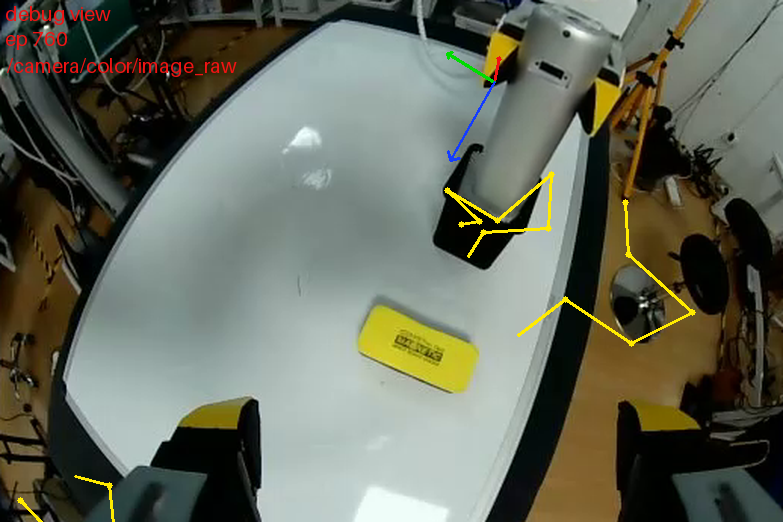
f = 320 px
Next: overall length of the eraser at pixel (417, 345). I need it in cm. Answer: That's around 11.0 centimetres.
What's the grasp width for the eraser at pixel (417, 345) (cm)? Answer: Roughly 5.0 centimetres.
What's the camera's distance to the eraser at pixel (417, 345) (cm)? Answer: It's about 28.5 centimetres away.
